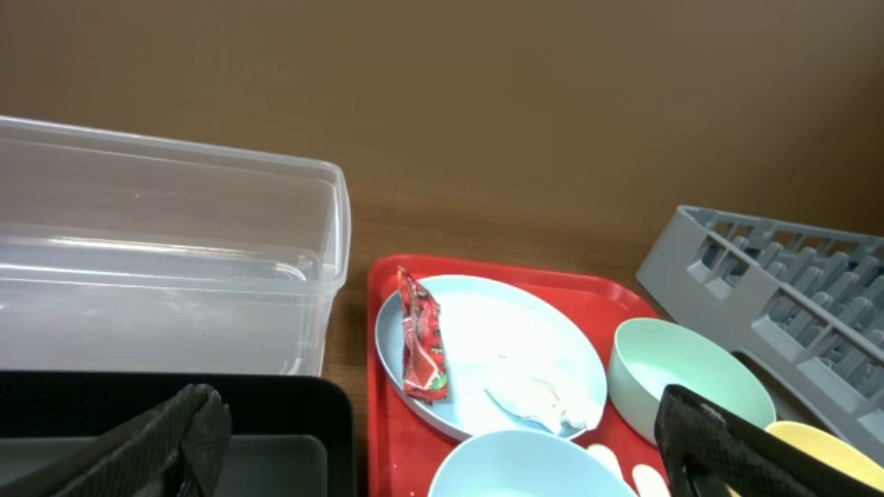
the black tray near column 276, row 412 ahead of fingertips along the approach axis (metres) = 0.12
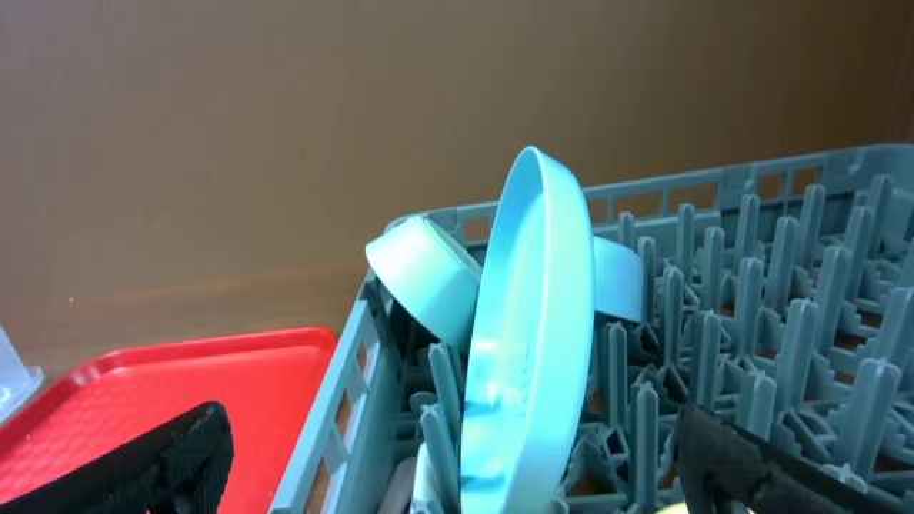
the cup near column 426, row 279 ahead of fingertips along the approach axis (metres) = 0.21
